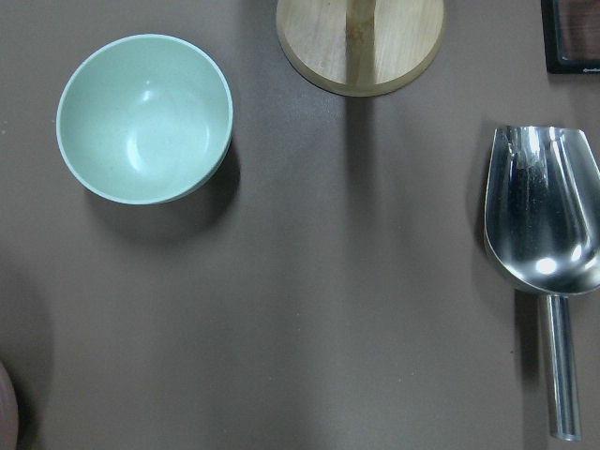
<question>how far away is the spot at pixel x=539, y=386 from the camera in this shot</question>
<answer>0.336 m</answer>
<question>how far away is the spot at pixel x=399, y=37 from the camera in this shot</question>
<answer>0.376 m</answer>
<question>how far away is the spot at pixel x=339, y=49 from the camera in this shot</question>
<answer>0.377 m</answer>
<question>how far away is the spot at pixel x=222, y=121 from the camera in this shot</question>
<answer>0.342 m</answer>
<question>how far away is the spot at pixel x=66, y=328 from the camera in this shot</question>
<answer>0.359 m</answer>
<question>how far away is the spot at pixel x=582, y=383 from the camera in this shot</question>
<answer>0.334 m</answer>
